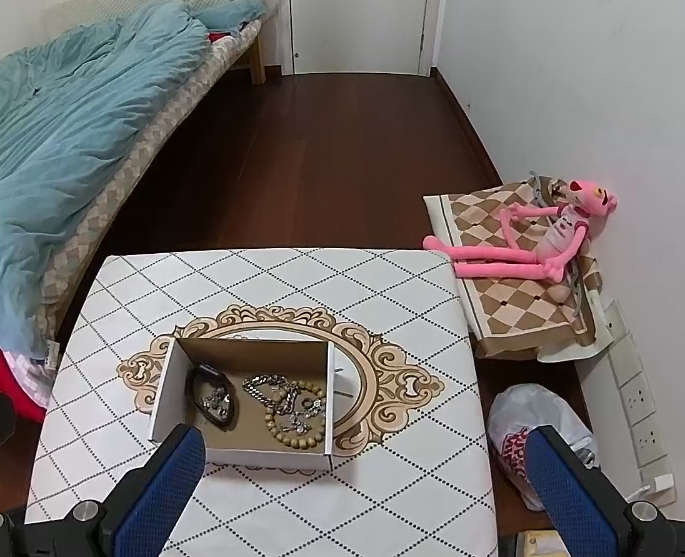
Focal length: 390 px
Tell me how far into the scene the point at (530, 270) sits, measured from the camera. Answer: About 80.3 centimeters.
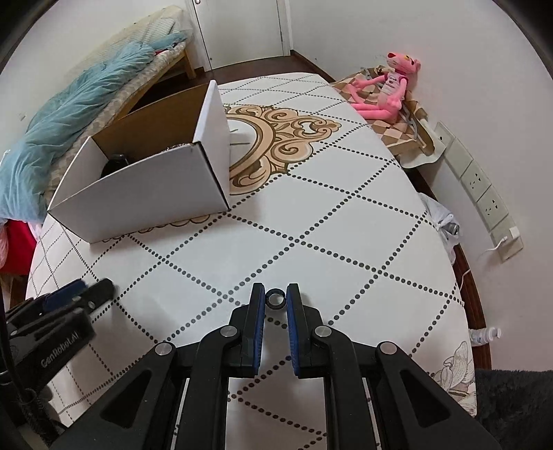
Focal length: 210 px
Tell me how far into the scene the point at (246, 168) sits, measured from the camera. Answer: About 19.1 centimeters.
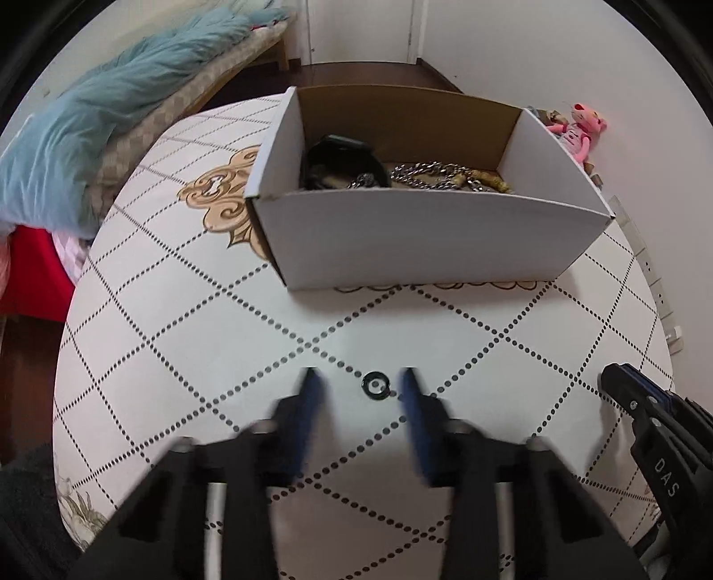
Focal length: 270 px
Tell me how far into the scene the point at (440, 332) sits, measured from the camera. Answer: About 13.9 centimeters.
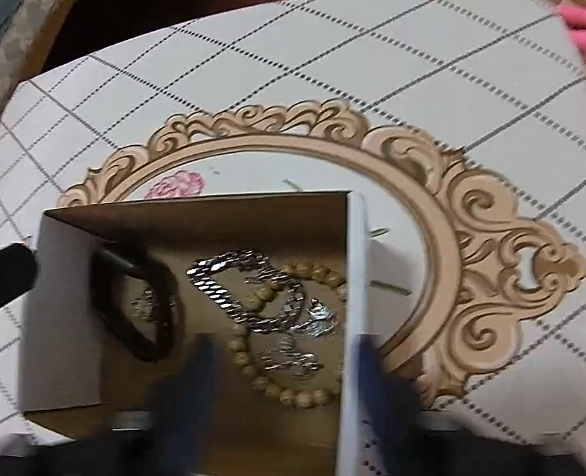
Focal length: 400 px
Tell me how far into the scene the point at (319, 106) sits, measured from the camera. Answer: About 24.4 centimeters.
